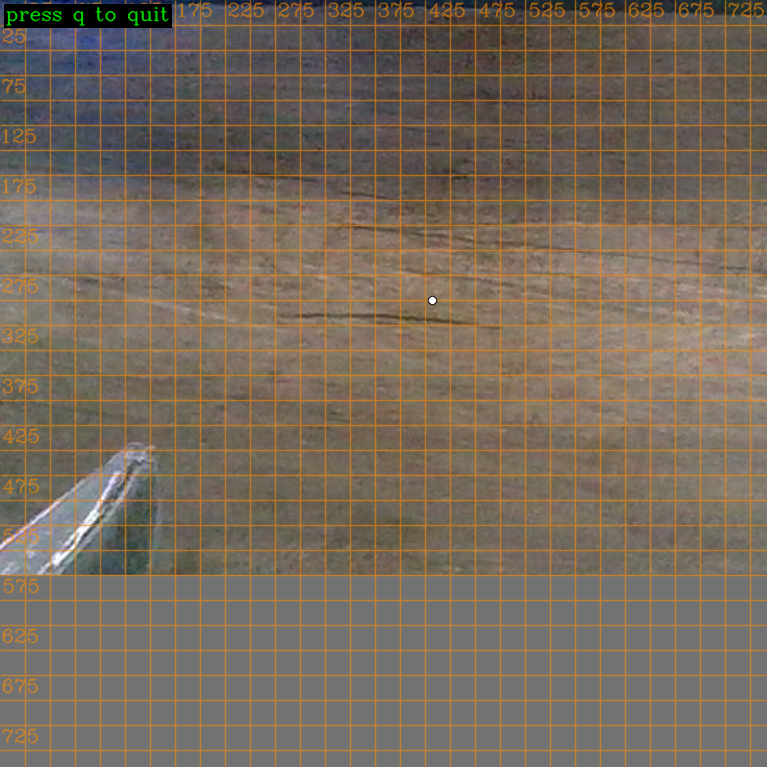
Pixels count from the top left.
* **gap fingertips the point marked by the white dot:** 23.0 centimeters
